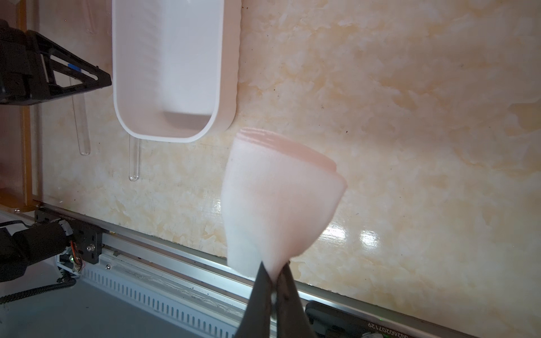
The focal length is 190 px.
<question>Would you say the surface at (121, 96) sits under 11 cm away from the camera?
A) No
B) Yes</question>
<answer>A</answer>
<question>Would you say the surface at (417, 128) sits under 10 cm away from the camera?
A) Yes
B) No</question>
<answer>B</answer>
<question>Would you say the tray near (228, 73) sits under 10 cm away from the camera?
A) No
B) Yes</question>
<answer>A</answer>
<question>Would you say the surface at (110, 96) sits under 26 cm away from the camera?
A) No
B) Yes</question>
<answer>A</answer>
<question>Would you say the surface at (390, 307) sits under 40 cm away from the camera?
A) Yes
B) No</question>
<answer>A</answer>
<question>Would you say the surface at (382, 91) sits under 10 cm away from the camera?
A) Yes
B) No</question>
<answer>B</answer>
